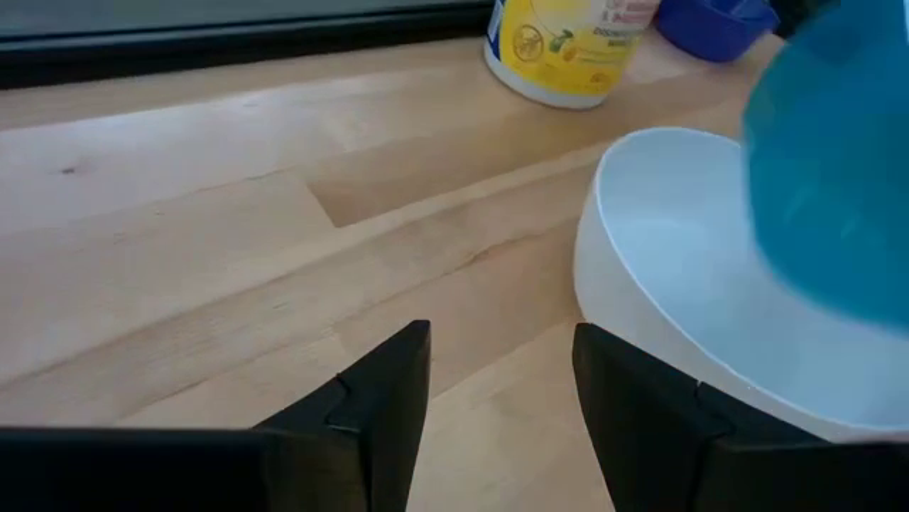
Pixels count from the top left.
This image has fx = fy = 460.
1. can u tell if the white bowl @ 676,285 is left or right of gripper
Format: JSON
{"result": "right"}
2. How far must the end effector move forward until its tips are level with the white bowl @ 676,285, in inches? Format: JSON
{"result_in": 4.9}
